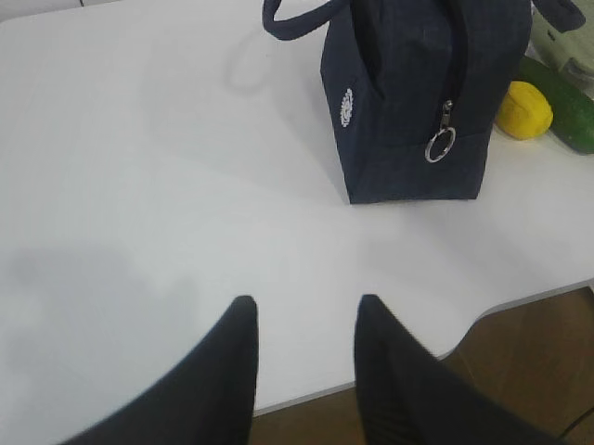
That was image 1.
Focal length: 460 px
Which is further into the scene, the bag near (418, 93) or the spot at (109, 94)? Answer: spot at (109, 94)
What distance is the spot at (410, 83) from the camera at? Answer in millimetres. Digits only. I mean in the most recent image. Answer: 314
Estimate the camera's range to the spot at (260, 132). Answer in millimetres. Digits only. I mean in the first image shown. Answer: 489
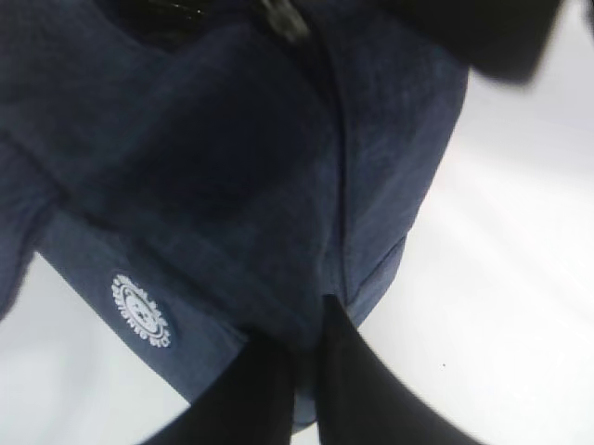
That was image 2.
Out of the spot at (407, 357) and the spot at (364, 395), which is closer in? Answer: spot at (364, 395)
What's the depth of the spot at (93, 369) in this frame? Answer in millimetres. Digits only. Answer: 277
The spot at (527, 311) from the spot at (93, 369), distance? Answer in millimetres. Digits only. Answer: 279
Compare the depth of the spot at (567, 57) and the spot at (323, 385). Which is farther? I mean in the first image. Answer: spot at (567, 57)
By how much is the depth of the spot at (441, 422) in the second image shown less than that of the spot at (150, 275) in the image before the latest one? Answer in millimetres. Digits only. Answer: 318
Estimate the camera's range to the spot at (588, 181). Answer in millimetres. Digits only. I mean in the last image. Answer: 339
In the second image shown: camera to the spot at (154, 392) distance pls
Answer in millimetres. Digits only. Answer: 275
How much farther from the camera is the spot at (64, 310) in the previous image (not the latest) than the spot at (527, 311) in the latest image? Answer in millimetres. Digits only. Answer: 62
